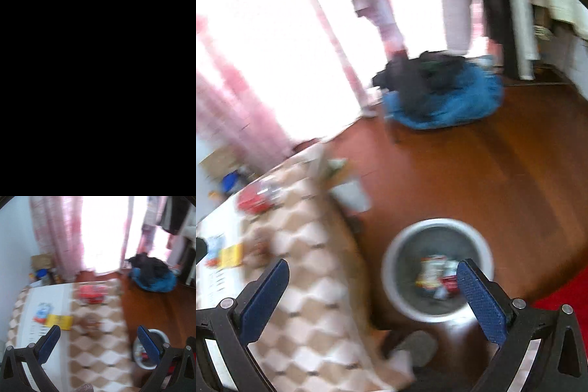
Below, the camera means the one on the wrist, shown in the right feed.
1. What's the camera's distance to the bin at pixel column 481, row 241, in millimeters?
430 millimeters
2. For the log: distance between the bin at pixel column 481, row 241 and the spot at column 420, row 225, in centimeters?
15.6 centimeters
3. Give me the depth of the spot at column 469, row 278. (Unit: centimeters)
9.4 centimeters
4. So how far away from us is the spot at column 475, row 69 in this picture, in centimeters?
71.9 centimeters
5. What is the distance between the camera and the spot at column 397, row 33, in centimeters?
67.4 centimeters
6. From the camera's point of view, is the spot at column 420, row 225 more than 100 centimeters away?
no
